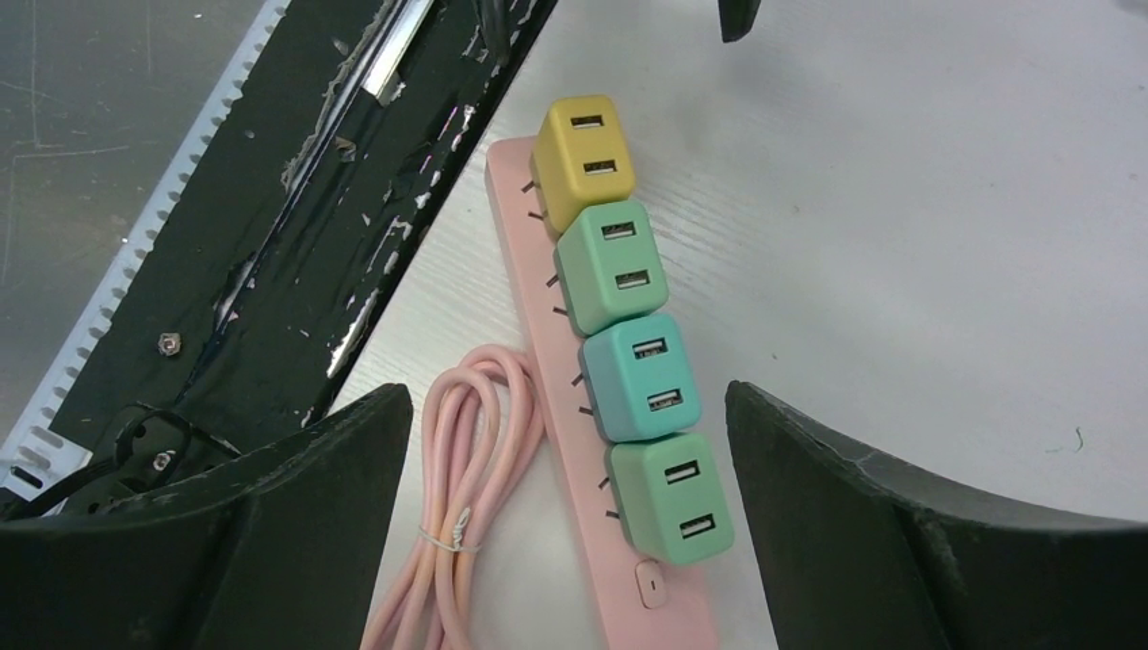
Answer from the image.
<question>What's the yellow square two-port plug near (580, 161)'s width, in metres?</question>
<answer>I'd estimate 0.038 m.</answer>
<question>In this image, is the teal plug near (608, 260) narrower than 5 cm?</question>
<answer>yep</answer>
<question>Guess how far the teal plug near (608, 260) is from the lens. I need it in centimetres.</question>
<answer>20.0 cm from the camera.</answer>
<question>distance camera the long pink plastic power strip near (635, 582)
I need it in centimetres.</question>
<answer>22.7 cm.</answer>
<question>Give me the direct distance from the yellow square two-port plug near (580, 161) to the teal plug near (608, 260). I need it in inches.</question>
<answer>1.5 in or so.</answer>
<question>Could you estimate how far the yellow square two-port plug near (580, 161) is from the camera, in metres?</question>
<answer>Somewhere near 0.206 m.</answer>
